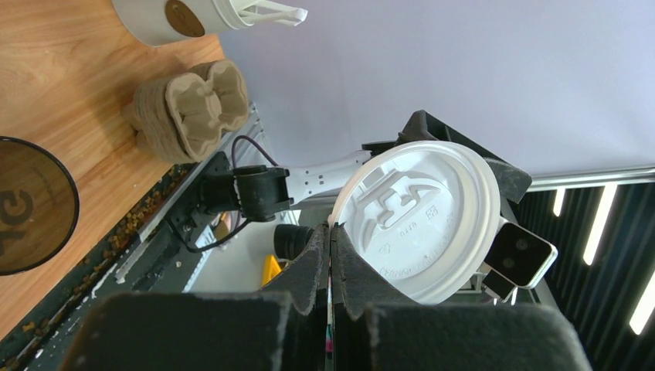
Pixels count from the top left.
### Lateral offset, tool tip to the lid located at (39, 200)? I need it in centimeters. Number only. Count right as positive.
-21.4

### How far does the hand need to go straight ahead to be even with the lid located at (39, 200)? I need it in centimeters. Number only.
6.4

